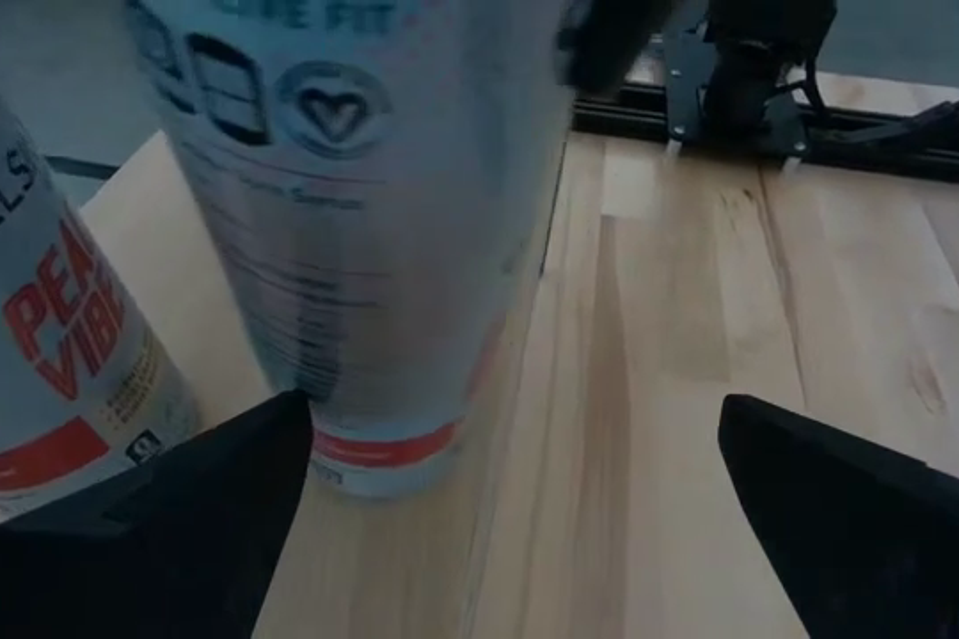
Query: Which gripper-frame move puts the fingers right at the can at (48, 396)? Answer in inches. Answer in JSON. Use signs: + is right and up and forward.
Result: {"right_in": -4.0, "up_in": 0.0, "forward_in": 0.4}
